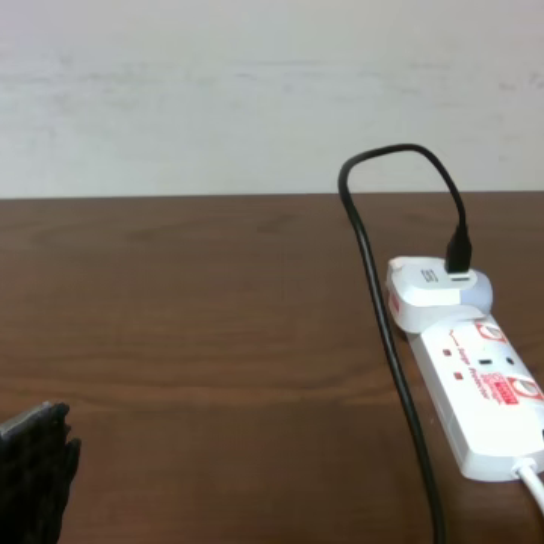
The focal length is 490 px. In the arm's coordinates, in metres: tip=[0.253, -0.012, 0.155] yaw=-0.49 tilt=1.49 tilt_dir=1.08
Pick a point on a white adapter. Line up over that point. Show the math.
White adapter: at (494, 408)
Going straight down, the gripper lands: below the picture
Gap right in the picture ≈ 0.111 m
Gap up in the picture ≈ 0.143 m
Picture right, in the arm's axes = (cos(yaw), sin(yaw)) = (cos(-0.49), sin(-0.49)) = (0.882, -0.471)
Picture up, in the arm's axes = (-sin(yaw), cos(yaw)) = (0.471, 0.882)
Move = gap right × picture right + gap up × picture up = 0.111 × (0.882, -0.471) + 0.143 × (0.471, 0.882) = (0.165, 0.074) m
New position = tip + move = (0.253, -0.012) + (0.165, 0.074) = (0.418, 0.062) m
Length of the move = √(0.165² + 0.074²) = 0.181 m
Lined up before the move (within 0.02 m)? 0.181 ≥ 0.02, so no
